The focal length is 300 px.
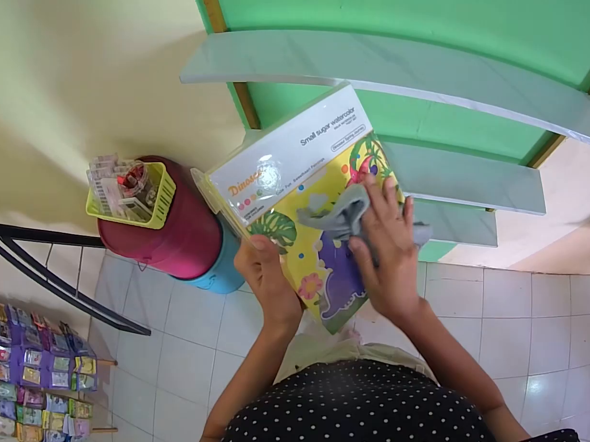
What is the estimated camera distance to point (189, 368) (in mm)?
1231

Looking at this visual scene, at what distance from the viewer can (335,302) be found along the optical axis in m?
0.292

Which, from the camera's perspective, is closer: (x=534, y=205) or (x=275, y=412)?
(x=275, y=412)

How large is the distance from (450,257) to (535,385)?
847 millimetres

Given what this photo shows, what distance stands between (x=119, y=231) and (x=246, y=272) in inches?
25.12

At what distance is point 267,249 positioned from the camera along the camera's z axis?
0.233 metres

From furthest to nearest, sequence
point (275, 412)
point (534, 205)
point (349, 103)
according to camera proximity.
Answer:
point (534, 205)
point (349, 103)
point (275, 412)

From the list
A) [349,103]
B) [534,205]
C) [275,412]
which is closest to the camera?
[275,412]

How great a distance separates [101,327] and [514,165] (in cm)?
193.0

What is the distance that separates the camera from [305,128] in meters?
0.246

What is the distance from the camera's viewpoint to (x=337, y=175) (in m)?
0.268

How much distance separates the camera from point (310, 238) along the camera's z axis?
0.875 ft

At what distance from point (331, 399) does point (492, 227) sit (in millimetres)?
687

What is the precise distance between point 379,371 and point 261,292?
0.159 m

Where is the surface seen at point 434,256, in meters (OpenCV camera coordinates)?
(0.633, 0.168, 1.245)

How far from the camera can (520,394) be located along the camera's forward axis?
91.3 centimetres

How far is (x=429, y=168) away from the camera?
1.622 ft

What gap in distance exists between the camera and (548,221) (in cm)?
67.7

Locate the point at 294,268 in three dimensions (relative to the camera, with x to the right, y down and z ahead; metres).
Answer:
(-0.001, 0.043, 0.264)

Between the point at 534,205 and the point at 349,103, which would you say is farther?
the point at 534,205

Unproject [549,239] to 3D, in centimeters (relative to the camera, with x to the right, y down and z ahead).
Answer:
(87.9, 7.6, 74.9)

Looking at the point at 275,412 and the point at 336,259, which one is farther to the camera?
the point at 336,259

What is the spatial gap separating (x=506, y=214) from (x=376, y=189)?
85.4cm
